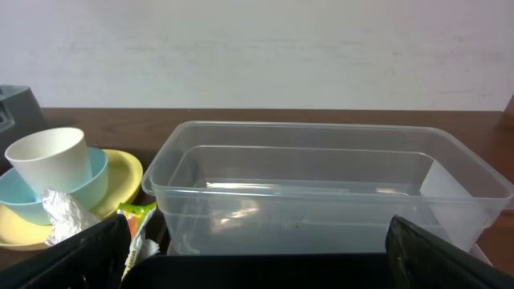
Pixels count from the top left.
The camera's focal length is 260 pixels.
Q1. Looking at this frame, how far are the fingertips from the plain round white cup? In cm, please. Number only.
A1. 28.7

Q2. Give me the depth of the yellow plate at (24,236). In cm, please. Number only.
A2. 29.0

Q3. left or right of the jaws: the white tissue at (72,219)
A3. left

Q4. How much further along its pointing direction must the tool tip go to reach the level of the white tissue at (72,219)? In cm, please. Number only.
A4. 12.2

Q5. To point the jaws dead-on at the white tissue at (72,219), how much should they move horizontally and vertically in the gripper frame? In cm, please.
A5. left: 17.5; down: 9.8

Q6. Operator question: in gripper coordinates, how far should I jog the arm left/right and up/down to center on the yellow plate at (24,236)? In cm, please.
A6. left: 26.0; down: 14.5

